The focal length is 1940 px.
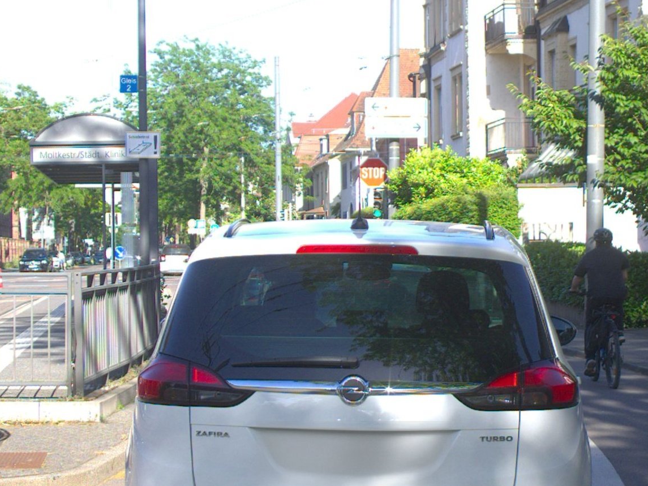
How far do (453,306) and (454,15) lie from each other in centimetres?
6529

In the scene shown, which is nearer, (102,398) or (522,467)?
(522,467)

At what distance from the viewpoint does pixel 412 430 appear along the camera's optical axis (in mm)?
6861

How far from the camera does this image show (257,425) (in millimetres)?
6941

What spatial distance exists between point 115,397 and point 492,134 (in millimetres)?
49596

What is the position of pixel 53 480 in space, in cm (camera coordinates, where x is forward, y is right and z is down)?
(1147, -160, 140)

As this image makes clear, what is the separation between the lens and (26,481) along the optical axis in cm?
1143

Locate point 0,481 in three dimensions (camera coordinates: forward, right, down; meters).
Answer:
(11.44, -1.92, 1.40)

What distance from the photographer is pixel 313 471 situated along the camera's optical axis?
697 centimetres

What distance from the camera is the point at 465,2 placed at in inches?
2686

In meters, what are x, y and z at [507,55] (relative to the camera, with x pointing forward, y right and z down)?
(64.07, 6.05, -6.13)

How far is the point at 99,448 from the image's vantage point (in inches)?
499

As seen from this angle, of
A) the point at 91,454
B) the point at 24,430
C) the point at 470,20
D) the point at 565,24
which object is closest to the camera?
the point at 91,454

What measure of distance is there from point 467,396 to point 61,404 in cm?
819

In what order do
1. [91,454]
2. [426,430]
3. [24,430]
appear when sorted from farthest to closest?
[24,430] > [91,454] > [426,430]

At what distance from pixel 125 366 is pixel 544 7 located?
48448mm

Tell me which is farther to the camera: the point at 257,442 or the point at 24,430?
the point at 24,430

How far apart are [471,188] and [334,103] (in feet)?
32.9

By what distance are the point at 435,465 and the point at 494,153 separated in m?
57.5

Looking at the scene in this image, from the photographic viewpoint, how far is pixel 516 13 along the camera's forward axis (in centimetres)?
6223

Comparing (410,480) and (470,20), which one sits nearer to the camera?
(410,480)

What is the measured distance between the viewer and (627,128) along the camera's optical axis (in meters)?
32.1

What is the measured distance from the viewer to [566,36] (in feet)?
191
